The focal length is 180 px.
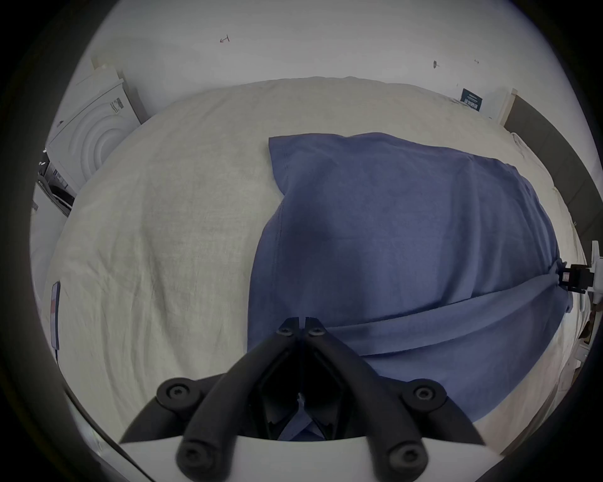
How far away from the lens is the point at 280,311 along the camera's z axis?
119 millimetres

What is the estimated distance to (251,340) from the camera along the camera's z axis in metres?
0.111

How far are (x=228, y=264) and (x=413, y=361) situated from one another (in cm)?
16.8

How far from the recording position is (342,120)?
0.251 m

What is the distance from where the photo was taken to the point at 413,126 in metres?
0.251

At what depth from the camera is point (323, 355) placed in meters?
0.069

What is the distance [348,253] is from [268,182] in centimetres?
11.1

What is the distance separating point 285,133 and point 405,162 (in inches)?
6.74

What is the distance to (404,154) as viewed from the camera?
0.615ft

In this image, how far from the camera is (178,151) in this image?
0.788ft

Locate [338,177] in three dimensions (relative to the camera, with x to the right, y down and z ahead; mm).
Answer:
(36, -64, 167)

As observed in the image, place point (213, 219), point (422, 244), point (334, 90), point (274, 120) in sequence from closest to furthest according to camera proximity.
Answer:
1. point (422, 244)
2. point (213, 219)
3. point (274, 120)
4. point (334, 90)

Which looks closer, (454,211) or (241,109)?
(454,211)

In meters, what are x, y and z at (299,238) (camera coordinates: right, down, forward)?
(-0.002, -0.003, 0.142)

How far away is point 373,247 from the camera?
0.136 m

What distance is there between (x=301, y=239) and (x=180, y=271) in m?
0.115

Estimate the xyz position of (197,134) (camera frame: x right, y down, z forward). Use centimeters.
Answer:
(-20.4, -20.9, 26.7)

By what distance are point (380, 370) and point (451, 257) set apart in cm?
11.7

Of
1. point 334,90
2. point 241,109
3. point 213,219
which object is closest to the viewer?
point 213,219

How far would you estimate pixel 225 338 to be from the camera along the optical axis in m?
0.112

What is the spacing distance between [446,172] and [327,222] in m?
0.193

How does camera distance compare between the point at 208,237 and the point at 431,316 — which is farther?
the point at 208,237

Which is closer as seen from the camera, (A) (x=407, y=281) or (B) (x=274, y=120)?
(A) (x=407, y=281)
